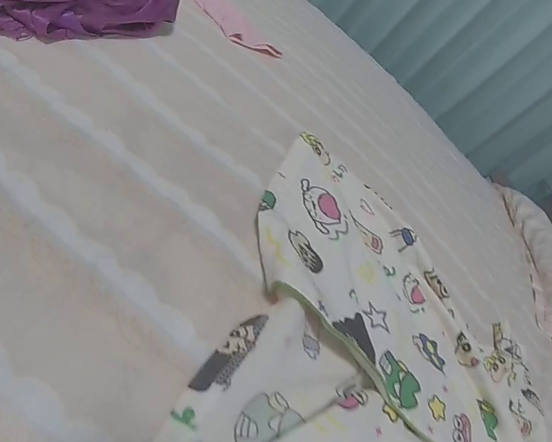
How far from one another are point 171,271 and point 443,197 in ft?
1.971

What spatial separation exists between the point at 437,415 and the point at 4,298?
1.036ft

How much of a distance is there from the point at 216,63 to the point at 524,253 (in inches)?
38.03

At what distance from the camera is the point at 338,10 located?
1364mm

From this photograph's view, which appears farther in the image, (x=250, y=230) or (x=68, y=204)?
(x=250, y=230)

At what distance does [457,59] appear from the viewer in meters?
1.340

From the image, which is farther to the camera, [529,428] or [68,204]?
[529,428]

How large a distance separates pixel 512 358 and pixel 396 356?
0.267m

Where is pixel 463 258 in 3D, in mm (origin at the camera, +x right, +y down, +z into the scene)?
(296, 49, 547)

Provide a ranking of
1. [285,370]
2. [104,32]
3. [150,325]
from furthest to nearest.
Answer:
[104,32] → [285,370] → [150,325]

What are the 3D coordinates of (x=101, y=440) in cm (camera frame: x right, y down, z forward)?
(-7.2, 8.9, 12.1)

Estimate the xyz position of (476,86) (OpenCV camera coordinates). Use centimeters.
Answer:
(79.7, -55.4, 137.3)

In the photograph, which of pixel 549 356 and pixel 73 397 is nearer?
pixel 73 397

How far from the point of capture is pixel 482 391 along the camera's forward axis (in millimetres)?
341

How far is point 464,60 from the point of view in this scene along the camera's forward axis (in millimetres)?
1335

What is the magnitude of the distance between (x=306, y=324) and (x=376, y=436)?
89 millimetres

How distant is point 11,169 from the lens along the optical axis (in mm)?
171

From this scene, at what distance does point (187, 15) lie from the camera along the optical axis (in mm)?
454

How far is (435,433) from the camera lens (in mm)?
247

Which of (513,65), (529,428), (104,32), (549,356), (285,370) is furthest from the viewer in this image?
(513,65)

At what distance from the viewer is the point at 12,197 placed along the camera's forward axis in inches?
6.36

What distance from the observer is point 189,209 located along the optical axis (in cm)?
23.8

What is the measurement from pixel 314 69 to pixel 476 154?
121.6 cm
